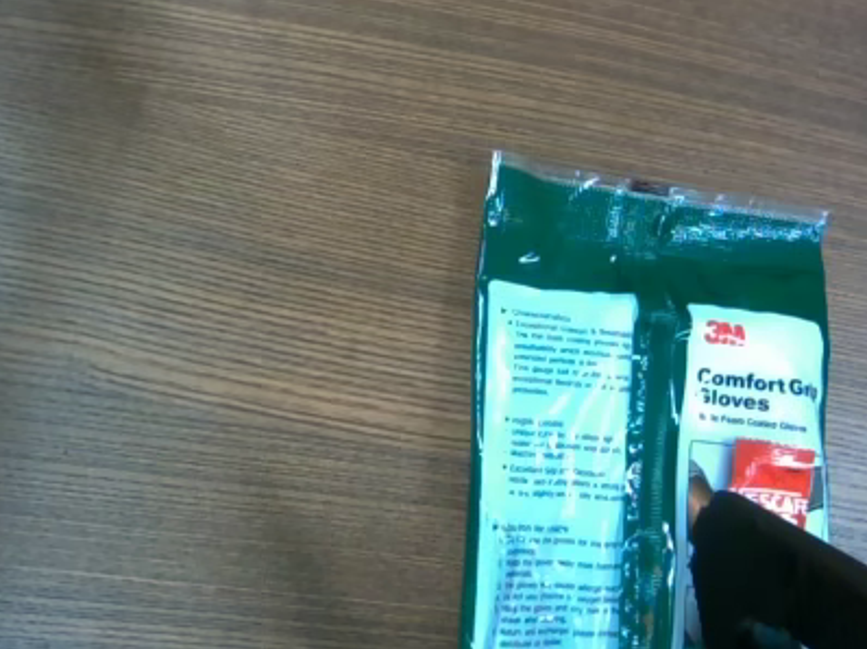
sideways alignment to the green packet: 0.105 m right.
